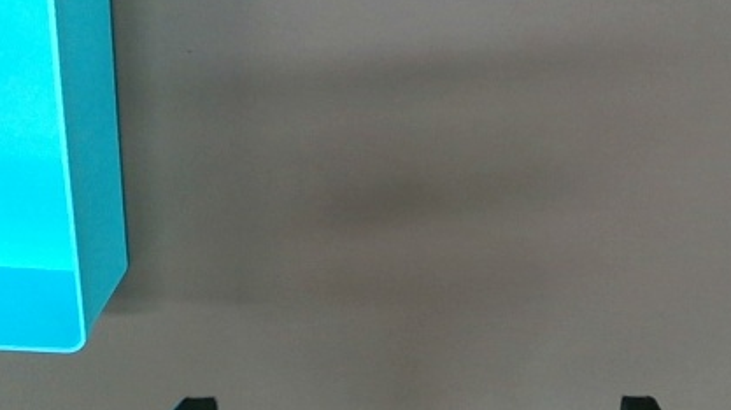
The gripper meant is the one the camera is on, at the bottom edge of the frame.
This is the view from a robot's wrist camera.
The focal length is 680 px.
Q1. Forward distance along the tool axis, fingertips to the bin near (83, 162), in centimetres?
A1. Estimated 31.8 centimetres.

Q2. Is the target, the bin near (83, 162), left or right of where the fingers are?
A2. Should be left.

